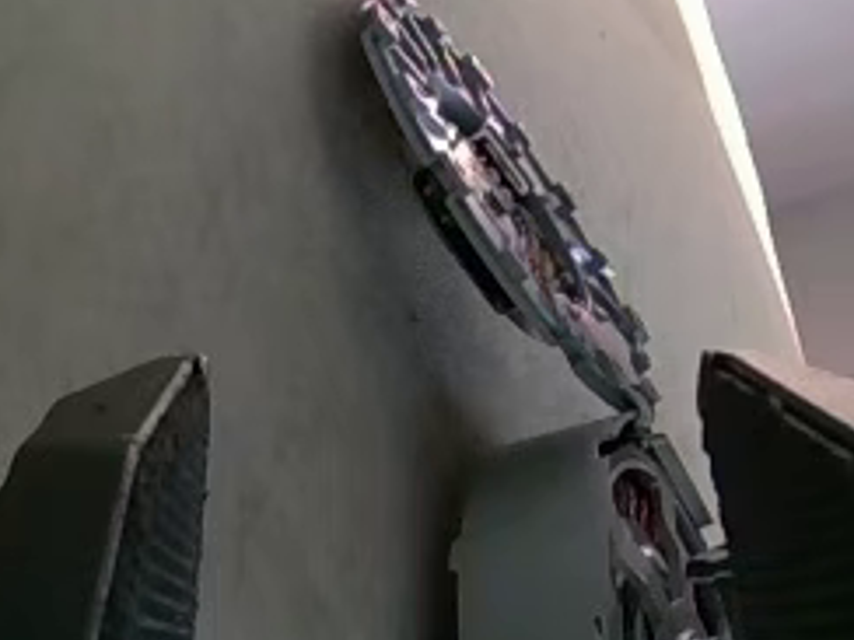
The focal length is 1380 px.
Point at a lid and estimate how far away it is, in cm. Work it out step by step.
Position in the image: (502, 215)
Endpoints: (365, 8), (646, 422)
Size in the image = sqrt((646 - 365)**2 + (422 - 8)**2) = 500 px
Actual size ~ 8.8 cm
Distance = focal length * actual size / size in the image = 1380 * 8.8 / 500 = 24.3 cm
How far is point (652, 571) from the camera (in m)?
0.225
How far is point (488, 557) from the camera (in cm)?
21.0
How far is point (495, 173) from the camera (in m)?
0.267
